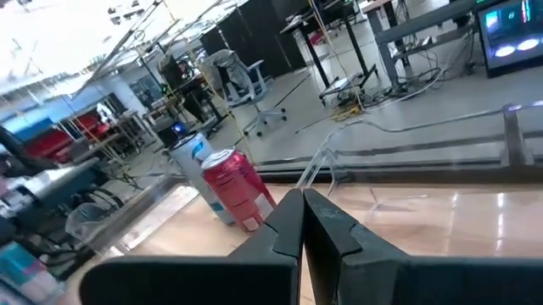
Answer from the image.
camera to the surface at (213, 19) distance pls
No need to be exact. 512 cm
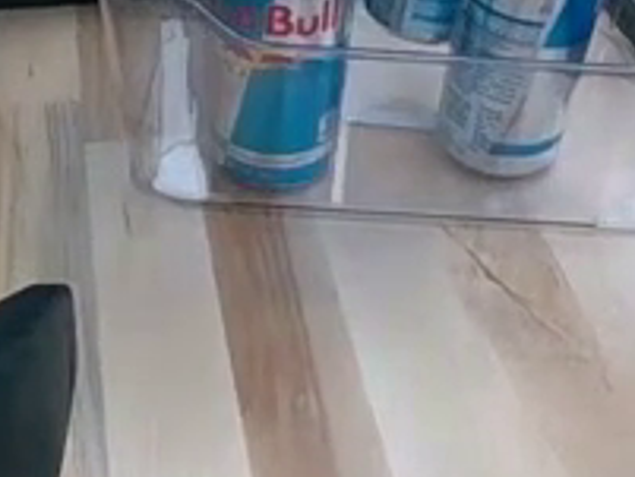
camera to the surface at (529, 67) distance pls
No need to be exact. 38 cm
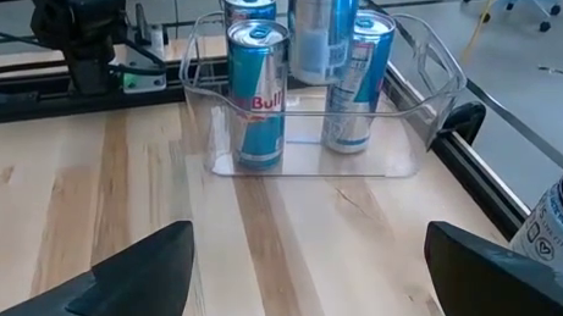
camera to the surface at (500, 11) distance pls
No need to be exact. 305 cm
